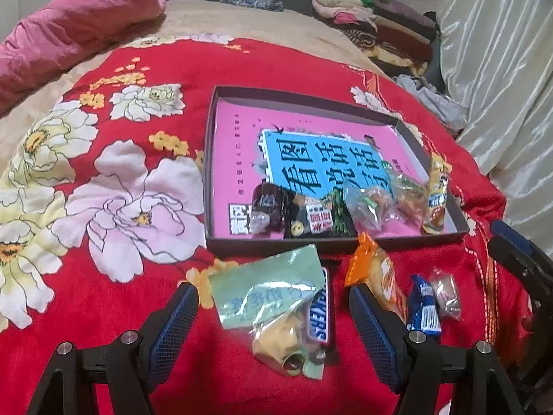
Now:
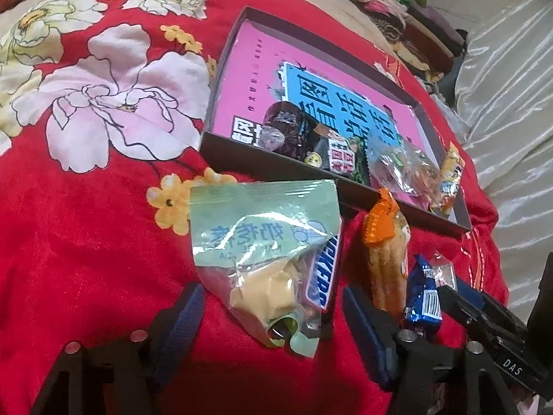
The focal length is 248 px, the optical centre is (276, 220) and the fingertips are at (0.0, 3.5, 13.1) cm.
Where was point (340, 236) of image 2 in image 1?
[328, 285]
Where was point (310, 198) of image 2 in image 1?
[298, 263]
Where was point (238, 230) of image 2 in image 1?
[250, 298]
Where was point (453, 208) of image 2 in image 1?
[449, 214]
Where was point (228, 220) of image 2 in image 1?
[241, 292]
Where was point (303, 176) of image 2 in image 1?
[289, 247]
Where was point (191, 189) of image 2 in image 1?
[208, 276]
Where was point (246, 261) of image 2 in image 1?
[259, 319]
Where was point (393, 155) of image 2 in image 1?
[368, 199]
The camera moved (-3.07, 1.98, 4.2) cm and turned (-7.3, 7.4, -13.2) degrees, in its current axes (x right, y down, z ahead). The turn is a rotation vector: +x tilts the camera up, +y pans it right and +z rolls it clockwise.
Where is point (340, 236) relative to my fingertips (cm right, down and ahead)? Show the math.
In image 1: (328, 285)
Lens distortion: small
Corrected for the turn = (328, 285) rotated by (7.3, -7.4, 13.2) degrees = (283, 258)
Shift in x = 283 - 340 = -57 px
Pixels from centre = 283 - 276 = 7 px
Depth = (focal length · move right - pixels from centre · move ahead) / shift = (248 · (-3.07) - 7 · 4.2) / (-57) = (-761.36 - 29.4) / (-57) = -790.76 / (-57) = 13.9 cm
Right of the camera = (x - centre x) · depth / focal length = (340 - 276) · 13.9 / 248 = 3.6 cm
Down from the camera = (y - centre y) · depth / focal length = (236 - 220) · 13.9 / 248 = 0.9 cm
From the fingertips = (right, down, depth) - fingertips = (3.6, 0.9, 13.9) - (0.0, 3.5, 13.1) = (3.6, -2.6, 0.8) cm
Between the fingers? no
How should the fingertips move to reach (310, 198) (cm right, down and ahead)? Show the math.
In image 1: (298, 263)
Lens distortion: small
Corrected for the turn = (298, 263) rotated by (7.3, -7.4, 13.2) degrees = (259, 231)
Shift in x = 259 - 310 = -51 px
Pixels from centre = 259 - 276 = -17 px
Depth = (focal length · move right - pixels from centre · move ahead) / shift = (248 · (-3.07) - (-17) · 4.2) / (-51) = (-761.36 - (-71.4)) / (-51) = -689.96 / (-51) = 13.5 cm
Right of the camera = (x - centre x) · depth / focal length = (310 - 276) · 13.5 / 248 = 1.9 cm
Down from the camera = (y - centre y) · depth / focal length = (198 - 220) · 13.5 / 248 = -1.2 cm
From the fingertips = (right, down, depth) - fingertips = (1.9, -1.2, 13.5) - (0.0, 3.5, 13.1) = (1.9, -4.7, 0.4) cm
Between the fingers? no
